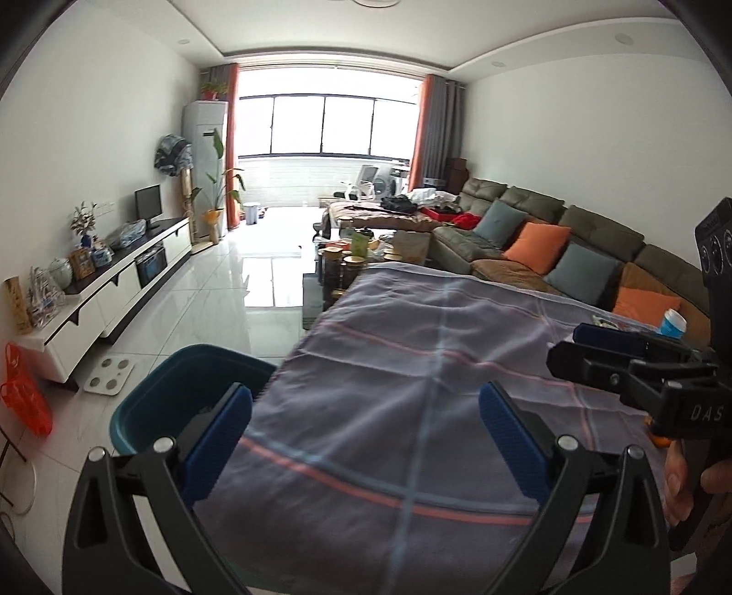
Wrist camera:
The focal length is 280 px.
Please report the distance between the lens and the sofa at (602, 231).
A: 191.8 cm
B: 129.5 cm
Answer: B: 129.5 cm
Please report the distance between the lens and the cloth-covered table at (434, 357).
A: 14.1 cm
B: 26.6 cm
Answer: B: 26.6 cm
Please report the distance between the lens and the teal trash bin at (150, 402).
A: 25.2 cm
B: 14.5 cm
C: 43.8 cm
D: 76.2 cm
Answer: A: 25.2 cm
Please report the distance between the lens and the spot at pixel (303, 232).
A: 543.5 cm
B: 206.5 cm
C: 335.0 cm
Answer: C: 335.0 cm
Please report the distance between the lens and the coffee table at (311, 296).
A: 109.5 cm
B: 55.1 cm
Answer: A: 109.5 cm
Please report the distance between the lens and the spot at pixel (466, 309).
A: 209.9 cm
B: 35.4 cm
C: 115.9 cm
D: 64.0 cm
Answer: B: 35.4 cm
Give the 3D distance separating the teal trash bin at (150, 402) and the cloth-covered table at (434, 357).
A: 33.8 cm
B: 61.9 cm
Answer: A: 33.8 cm
the depth at the spot at pixel (308, 234)?
A: 328.0 cm
B: 527.1 cm
Answer: A: 328.0 cm
